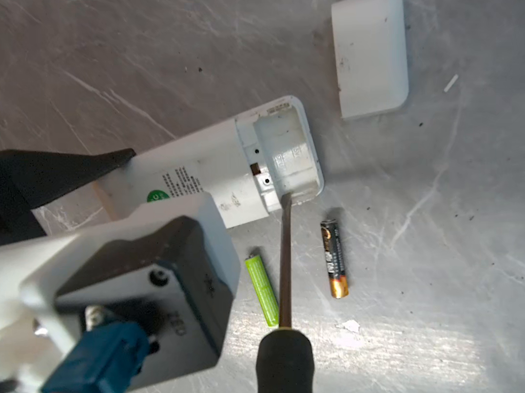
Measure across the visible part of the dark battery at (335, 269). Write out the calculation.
Real size ≈ 4.5 cm
Endpoints: (328, 219), (340, 298)
Apparent size = √((340 - 328)² + (298 - 219)²) = 80 px
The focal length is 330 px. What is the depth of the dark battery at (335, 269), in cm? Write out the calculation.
Distance from the camera = focal length · real size / apparent size = 330 · 4.5 / 80 = 18.6 cm
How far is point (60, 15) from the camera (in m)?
0.225
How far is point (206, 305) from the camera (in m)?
0.079
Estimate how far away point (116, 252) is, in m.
0.080
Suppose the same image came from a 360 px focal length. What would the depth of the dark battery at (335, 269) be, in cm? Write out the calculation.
Distance from the camera = focal length · real size / apparent size = 360 · 4.5 / 80 = 20.2 cm
